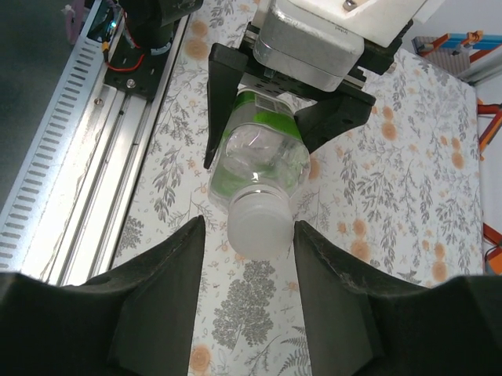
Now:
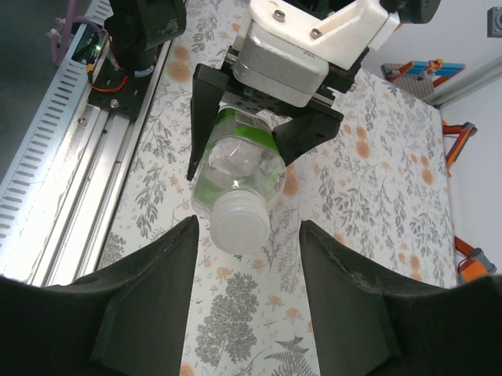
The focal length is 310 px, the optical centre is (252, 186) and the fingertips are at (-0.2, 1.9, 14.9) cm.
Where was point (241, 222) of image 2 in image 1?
[259, 221]
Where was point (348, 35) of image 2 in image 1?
[390, 6]
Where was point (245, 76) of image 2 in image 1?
[267, 57]
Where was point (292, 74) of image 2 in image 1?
[322, 54]
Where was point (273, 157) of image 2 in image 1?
[296, 145]
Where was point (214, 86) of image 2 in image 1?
[232, 68]
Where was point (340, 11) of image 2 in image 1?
out of view
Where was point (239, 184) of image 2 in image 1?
[259, 177]
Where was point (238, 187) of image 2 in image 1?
[258, 181]
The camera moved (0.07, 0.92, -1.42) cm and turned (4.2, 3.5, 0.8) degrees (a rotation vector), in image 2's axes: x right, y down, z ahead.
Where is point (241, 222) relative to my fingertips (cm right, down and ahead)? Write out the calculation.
In image 1: (259, 221)
Lens distortion: small
Without the rotation = (259, 221) rotated by (-4.2, -3.5, -0.8) degrees = (241, 244)
Disparity in y = 244 - 222 = 22 px
Pixels from centre = 244 - 186 = 58 px
Depth = (focal length · move down - pixels from centre · move ahead) / disparity = (310 · 0.92 - 58 · (-1.42)) / 22 = (285.2 - (-82.36)) / 22 = 367.56 / 22 = 16.7 cm
Right of the camera = (x - centre x) · depth / focal length = (241 - 252) · 16.7 / 310 = -0.6 cm
Down from the camera = (y - centre y) · depth / focal length = (222 - 186) · 16.7 / 310 = 1.9 cm
From the fingertips = (right, down, depth) - fingertips = (-0.6, 1.9, 16.7) - (-0.2, 1.9, 14.9) = (-0.4, 0.0, 1.8) cm
Is that point where the fingertips would close? maybe
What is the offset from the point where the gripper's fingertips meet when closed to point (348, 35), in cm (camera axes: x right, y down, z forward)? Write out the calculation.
In image 1: (390, 6)
Lens distortion: small
Without the rotation = (390, 6) rotated by (-4.2, -3.5, -0.8) degrees = (361, 37)
Disparity in x = 361 - 348 = 13 px
Pixels from centre = 361 - 252 = 109 px
Depth = (focal length · move right - pixels from centre · move ahead) / disparity = (310 · 0.07 - 109 · (-1.42)) / 13 = (21.7 - (-154.78)) / 13 = 176.48 / 13 = 13.6 cm
Right of the camera = (x - centre x) · depth / focal length = (348 - 252) · 13.6 / 310 = 4.2 cm
Down from the camera = (y - centre y) · depth / focal length = (35 - 186) · 13.6 / 310 = -6.6 cm
From the fingertips = (right, down, depth) - fingertips = (4.2, -6.6, 13.6) - (-0.2, 1.9, 14.9) = (4.4, -8.5, -1.3) cm
Is that point where the fingertips would close? no
